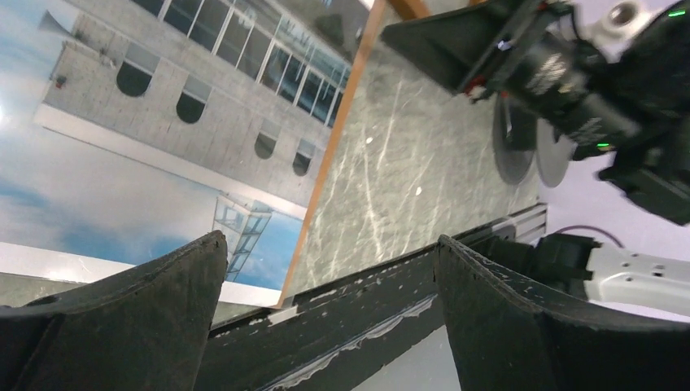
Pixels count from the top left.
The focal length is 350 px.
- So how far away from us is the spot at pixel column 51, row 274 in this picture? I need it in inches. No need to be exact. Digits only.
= 7
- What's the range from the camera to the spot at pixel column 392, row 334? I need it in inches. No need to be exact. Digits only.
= 16
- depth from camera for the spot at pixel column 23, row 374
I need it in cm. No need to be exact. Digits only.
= 6
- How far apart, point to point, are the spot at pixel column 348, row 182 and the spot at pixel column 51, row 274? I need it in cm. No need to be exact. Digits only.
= 23
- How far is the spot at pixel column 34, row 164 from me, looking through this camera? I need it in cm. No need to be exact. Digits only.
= 18
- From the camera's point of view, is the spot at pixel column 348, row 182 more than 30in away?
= No.
